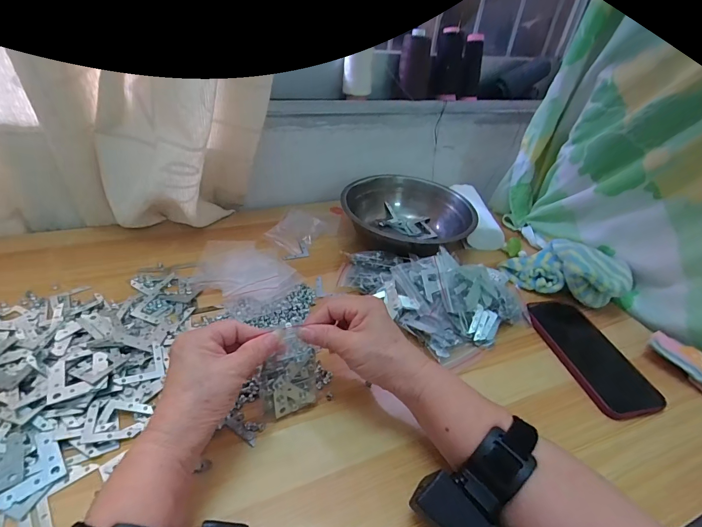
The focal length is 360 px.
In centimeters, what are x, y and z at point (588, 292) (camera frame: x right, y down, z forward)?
(32.6, 4.0, 49.8)

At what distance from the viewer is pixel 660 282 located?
0.482 metres

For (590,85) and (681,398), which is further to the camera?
(590,85)

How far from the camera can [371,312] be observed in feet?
1.048

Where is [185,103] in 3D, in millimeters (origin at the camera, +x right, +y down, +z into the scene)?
(-201, -194, 439)

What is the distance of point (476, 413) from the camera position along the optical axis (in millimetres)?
288

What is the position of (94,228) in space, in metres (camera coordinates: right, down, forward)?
(-0.410, -0.056, 0.579)

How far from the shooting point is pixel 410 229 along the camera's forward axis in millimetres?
642

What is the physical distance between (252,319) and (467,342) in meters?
0.262

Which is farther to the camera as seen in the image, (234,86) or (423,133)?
(423,133)

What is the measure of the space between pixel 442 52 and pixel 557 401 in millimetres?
618

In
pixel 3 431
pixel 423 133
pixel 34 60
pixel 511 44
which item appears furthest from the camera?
pixel 511 44

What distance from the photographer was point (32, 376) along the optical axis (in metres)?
0.344

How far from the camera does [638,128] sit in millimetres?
479

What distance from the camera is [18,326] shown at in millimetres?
404

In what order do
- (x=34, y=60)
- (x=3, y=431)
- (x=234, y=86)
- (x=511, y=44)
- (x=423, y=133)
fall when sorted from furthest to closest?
(x=511, y=44) → (x=423, y=133) → (x=234, y=86) → (x=34, y=60) → (x=3, y=431)

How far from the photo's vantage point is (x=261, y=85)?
512mm

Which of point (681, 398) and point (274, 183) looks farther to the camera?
point (274, 183)

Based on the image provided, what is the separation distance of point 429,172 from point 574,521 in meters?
0.633

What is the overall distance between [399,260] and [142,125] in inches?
15.54

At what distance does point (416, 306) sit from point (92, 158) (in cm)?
48.3

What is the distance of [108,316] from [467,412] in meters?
0.398

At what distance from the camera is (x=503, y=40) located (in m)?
0.994
